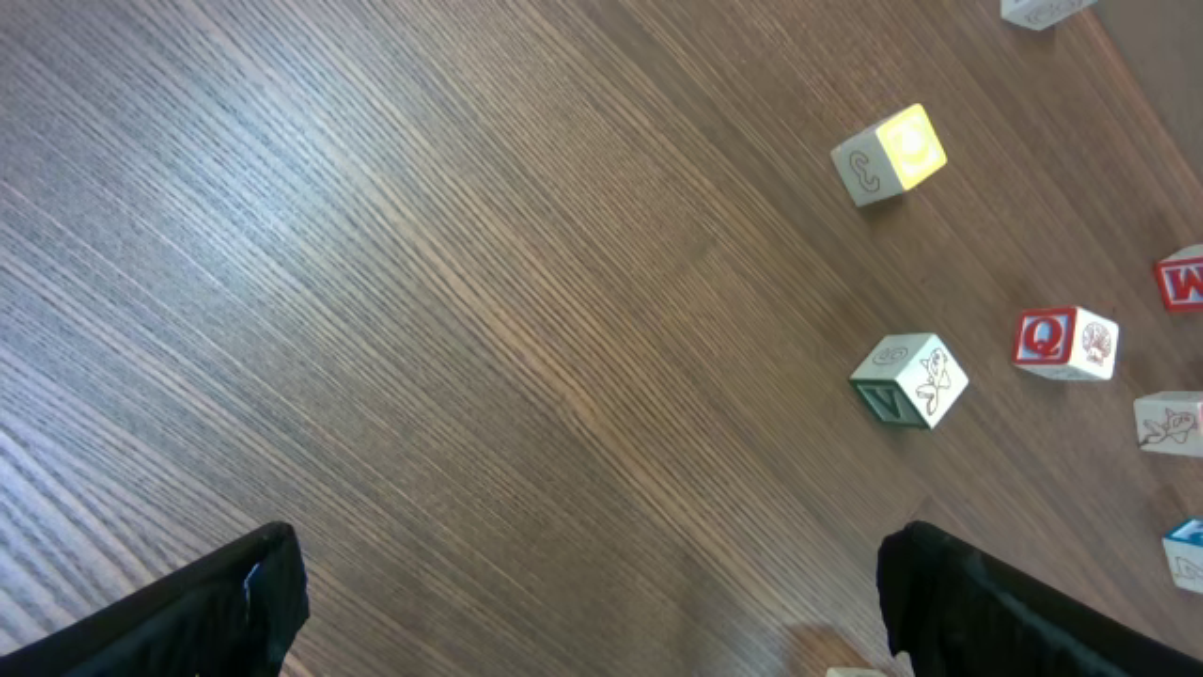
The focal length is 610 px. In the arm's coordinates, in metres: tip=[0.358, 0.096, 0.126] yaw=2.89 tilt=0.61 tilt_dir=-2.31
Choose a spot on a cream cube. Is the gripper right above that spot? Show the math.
Cream cube: pixel (908, 378)
Spot straight below the gripper: (480, 455)
Gap right in the image ≈ 0.174 m
Gap up in the image ≈ 0.030 m
Image right, in the arm's axes = (cos(yaw), sin(yaw)) = (cos(2.89), sin(2.89)) = (-0.969, 0.249)
Image up, in the arm's axes = (-sin(yaw), cos(yaw)) = (-0.249, -0.969)
Move = gap right · image right + gap up · image up = 0.174 · (-0.969, 0.249) + 0.030 · (-0.249, -0.969) = (-0.176, 0.014) m
Target = tip + move = (0.358, 0.096) + (-0.176, 0.014) = (0.182, 0.110) m
Distance to move = √((-0.176)² + 0.014²) = 0.177 m
Lined up (within 0.02 m)? 0.177 ≥ 0.02, so no
